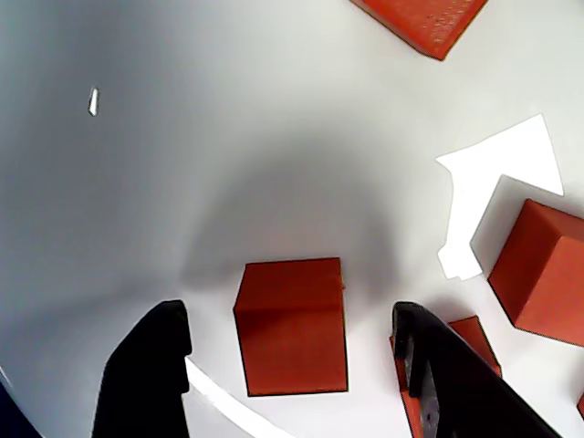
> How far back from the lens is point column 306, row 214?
It's roughly 10.3 cm from the lens.
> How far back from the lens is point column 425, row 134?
It's roughly 10.0 cm from the lens.
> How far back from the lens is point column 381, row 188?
It's roughly 10.2 cm from the lens.
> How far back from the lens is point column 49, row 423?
It's roughly 11.4 cm from the lens.
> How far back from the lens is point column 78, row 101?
It's roughly 9.2 cm from the lens.
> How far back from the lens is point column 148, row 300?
It's roughly 10.6 cm from the lens.
